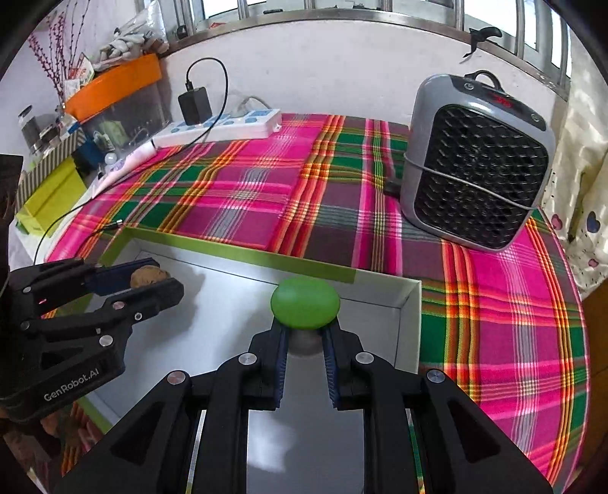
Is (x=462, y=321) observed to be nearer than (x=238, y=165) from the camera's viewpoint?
Yes

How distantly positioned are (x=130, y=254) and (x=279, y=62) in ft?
1.397

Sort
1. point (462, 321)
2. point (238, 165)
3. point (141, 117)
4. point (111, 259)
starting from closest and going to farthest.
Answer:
point (462, 321)
point (111, 259)
point (238, 165)
point (141, 117)

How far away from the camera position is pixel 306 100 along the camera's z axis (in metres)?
0.395

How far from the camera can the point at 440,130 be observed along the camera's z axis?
4.46 inches

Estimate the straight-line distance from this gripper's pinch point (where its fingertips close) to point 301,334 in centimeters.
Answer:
2.9

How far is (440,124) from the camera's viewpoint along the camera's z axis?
11.1 cm

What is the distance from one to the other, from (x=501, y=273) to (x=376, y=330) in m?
0.134

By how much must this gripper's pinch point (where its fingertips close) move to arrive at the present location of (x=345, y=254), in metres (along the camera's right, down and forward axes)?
(0.031, -0.037, 0.046)

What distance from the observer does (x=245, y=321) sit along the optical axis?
0.145 meters

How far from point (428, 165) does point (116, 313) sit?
0.203m

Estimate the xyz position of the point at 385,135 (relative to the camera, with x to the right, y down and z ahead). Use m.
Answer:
(0.126, -0.182, 0.307)

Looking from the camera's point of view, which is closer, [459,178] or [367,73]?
[459,178]

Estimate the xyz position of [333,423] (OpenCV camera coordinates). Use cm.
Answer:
(1.7, 9.3, 10.4)

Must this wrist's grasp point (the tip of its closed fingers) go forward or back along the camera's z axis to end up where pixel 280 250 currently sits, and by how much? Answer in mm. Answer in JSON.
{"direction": "forward", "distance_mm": 51}

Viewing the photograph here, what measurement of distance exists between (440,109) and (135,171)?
0.433 m

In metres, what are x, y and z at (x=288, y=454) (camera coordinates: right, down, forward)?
(-0.008, 0.109, 0.093)

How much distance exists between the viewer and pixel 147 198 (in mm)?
250

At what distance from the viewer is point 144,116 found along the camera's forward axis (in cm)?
38.5

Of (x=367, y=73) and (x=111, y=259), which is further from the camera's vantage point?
(x=367, y=73)

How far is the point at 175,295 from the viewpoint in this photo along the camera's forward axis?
129 mm

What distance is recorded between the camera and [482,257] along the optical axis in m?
0.161

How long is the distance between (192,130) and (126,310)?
1.136ft

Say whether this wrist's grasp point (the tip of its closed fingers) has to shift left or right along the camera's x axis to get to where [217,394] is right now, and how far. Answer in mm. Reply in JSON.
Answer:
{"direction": "left", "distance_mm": 26}

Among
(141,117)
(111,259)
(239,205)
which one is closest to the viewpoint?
(111,259)

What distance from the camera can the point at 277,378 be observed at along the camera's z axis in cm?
7.1

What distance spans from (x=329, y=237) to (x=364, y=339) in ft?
0.283
